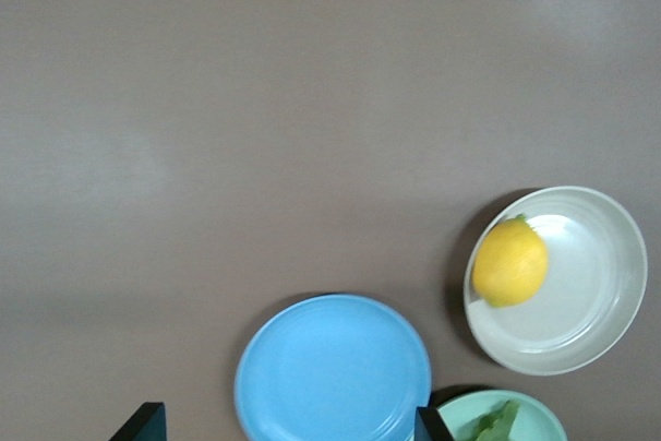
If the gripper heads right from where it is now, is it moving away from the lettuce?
no

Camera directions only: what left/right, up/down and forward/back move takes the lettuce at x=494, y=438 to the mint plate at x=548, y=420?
right 5.9 cm, up 1.8 cm and forward 0.1 cm

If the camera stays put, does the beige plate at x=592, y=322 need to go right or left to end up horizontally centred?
left

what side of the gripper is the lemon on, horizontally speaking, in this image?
right

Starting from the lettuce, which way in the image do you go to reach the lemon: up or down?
up

